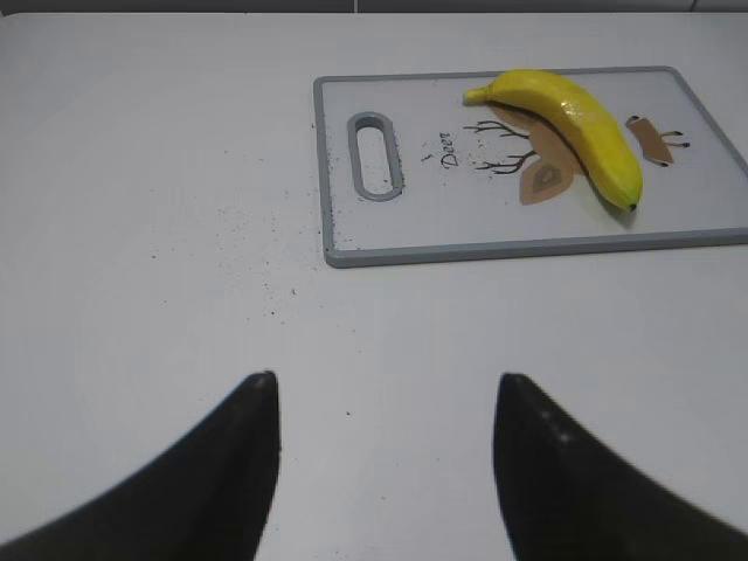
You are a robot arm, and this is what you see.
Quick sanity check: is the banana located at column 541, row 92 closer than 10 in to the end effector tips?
No
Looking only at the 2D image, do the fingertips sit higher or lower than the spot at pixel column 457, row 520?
Higher
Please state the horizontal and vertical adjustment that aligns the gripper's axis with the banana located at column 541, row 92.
Right by 5.3 in, up by 1.5 in
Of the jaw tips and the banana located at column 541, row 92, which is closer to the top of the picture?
The banana located at column 541, row 92
